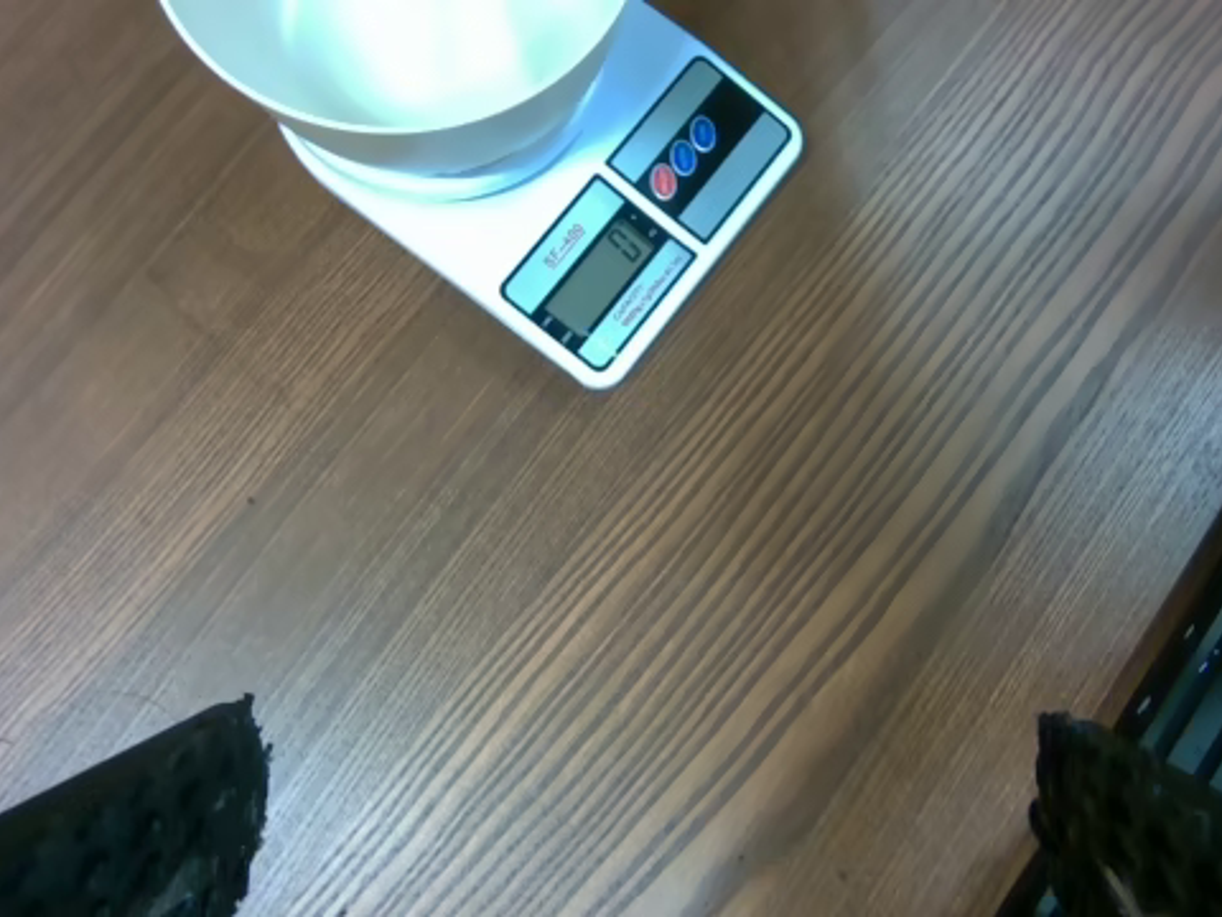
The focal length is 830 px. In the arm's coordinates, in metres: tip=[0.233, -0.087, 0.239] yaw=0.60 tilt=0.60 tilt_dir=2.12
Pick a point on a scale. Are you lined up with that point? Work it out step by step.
Scale: pixel (576, 233)
Where the gripper would land, going straight down: (643, 627)
Gap right in the picture ≈ -0.030 m
Gap up in the picture ≈ 0.163 m
Picture right, in the arm's axes = (cos(yaw), sin(yaw)) = (cos(0.60), sin(0.60)) = (0.825, 0.565)
Picture up, in the arm's axes = (-sin(yaw), cos(yaw)) = (-0.565, 0.825)
Move = gap right × picture right + gap up × picture up = -0.030 × (0.825, 0.565) + 0.163 × (-0.565, 0.825) = (-0.117, 0.118) m
Target = tip + move = (0.233, -0.087) + (-0.117, 0.118) = (0.116, 0.031) m
Distance to move = √((-0.117)² + 0.118²) = 0.166 m
Lined up (within 0.02 m)? 0.166 ≥ 0.02, so no
